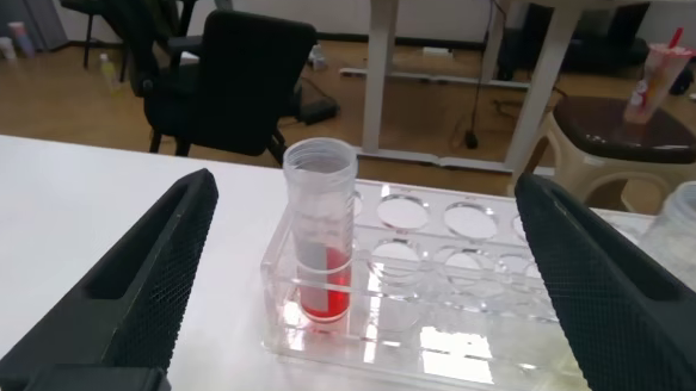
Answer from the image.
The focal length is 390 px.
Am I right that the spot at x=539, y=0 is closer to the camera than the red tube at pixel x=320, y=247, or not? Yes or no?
no

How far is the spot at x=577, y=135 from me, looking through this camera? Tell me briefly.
About 0.968 m.

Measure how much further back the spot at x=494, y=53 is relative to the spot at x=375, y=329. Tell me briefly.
Roughly 2.016 m.

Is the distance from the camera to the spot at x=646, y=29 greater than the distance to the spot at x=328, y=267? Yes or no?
yes

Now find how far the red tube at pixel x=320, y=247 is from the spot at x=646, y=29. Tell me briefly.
Close to 3.360 m.

